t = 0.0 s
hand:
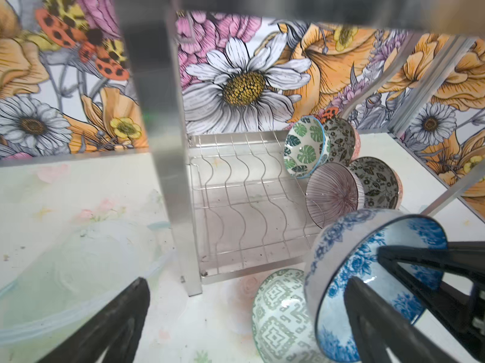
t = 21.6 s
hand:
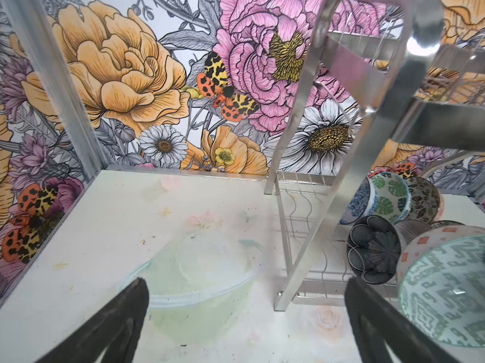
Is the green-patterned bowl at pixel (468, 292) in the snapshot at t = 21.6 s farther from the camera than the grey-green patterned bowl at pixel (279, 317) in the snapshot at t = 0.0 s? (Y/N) N
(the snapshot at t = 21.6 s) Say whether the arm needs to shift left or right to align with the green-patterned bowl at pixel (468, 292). right
